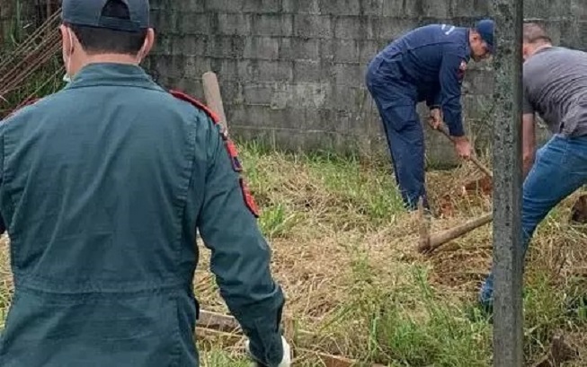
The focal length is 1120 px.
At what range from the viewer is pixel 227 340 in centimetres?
479

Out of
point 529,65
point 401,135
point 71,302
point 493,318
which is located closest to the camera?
point 71,302

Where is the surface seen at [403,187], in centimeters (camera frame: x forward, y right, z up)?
(709, 69, -3)

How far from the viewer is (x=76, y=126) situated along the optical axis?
236 centimetres

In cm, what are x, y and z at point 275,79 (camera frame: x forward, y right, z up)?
(884, -14, 82)

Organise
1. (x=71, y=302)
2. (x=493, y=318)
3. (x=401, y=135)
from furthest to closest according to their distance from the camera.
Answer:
(x=401, y=135), (x=493, y=318), (x=71, y=302)

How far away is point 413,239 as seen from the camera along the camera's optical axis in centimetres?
591

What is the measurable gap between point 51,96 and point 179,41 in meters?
6.80

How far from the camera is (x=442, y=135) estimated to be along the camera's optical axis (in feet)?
26.6

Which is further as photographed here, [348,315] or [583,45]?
[583,45]

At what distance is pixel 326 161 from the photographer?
8.43 metres

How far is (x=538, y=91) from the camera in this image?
203 inches

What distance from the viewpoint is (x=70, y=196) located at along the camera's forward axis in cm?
236

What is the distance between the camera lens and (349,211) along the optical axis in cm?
679

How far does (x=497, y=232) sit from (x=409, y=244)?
2.00 meters

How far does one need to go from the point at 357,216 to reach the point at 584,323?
7.00ft

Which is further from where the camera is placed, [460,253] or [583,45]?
[583,45]

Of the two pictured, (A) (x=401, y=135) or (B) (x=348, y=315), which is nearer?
(B) (x=348, y=315)

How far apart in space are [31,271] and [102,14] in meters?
0.58

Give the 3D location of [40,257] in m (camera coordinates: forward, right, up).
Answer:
(2.41, -0.54, -0.16)

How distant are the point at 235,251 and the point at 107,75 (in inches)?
18.3

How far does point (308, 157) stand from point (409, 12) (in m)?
1.34

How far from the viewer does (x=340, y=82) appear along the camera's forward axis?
28.2ft
